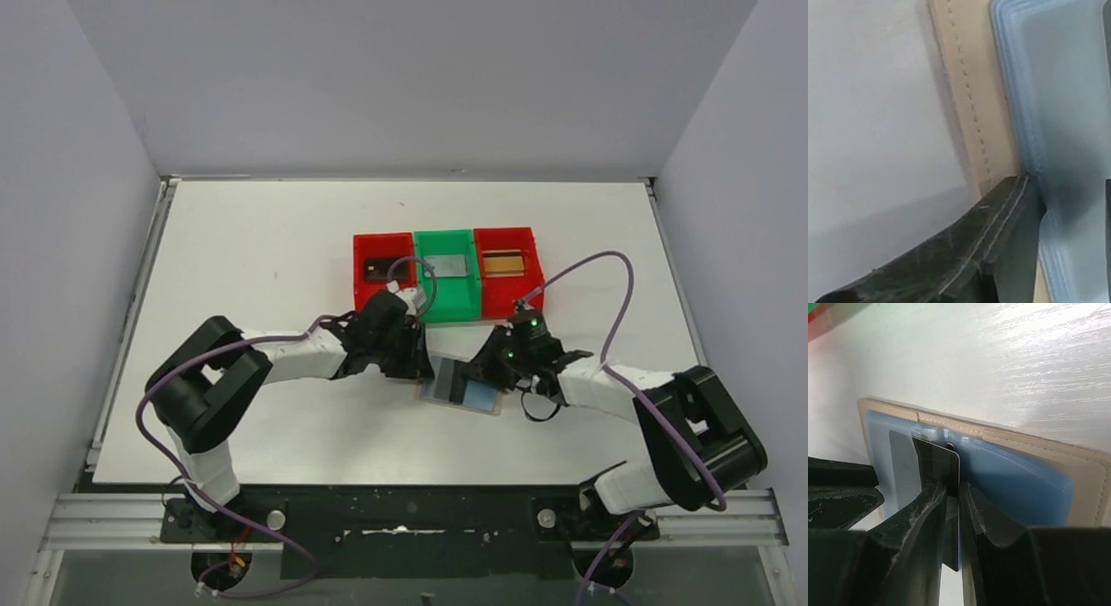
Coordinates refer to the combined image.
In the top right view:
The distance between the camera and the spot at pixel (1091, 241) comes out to 6.5in.
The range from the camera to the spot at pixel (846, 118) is 5.3in.
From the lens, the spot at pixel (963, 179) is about 5.8in away.
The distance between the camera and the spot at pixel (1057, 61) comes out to 5.6in.
